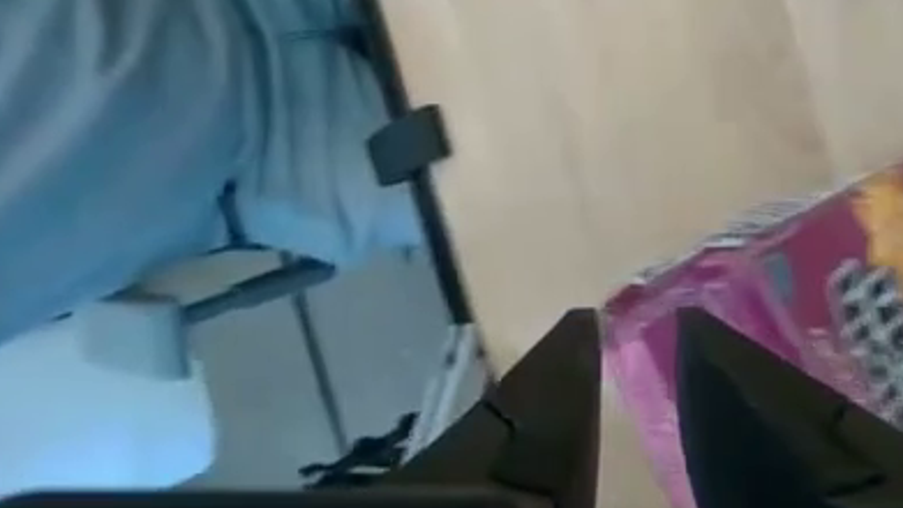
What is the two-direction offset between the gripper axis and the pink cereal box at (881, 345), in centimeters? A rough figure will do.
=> 5 right / 2 down
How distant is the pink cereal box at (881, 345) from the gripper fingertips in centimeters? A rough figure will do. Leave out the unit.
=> 7
